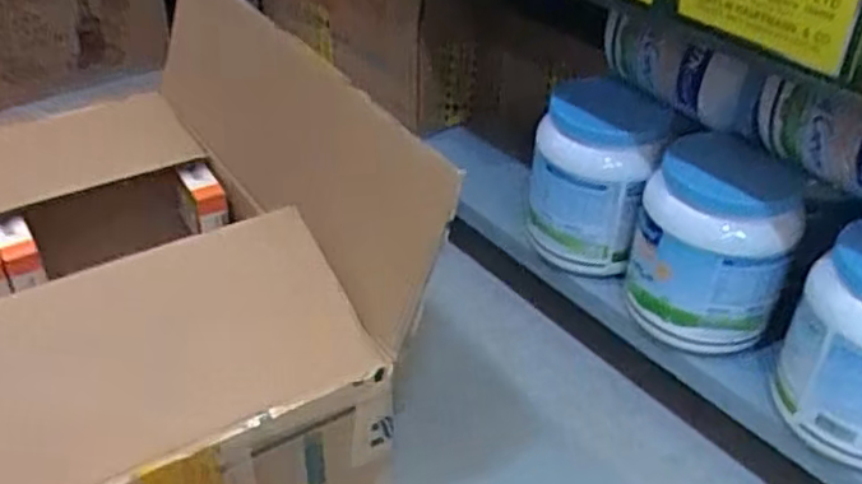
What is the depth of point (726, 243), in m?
0.719
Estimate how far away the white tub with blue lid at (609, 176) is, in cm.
87.0
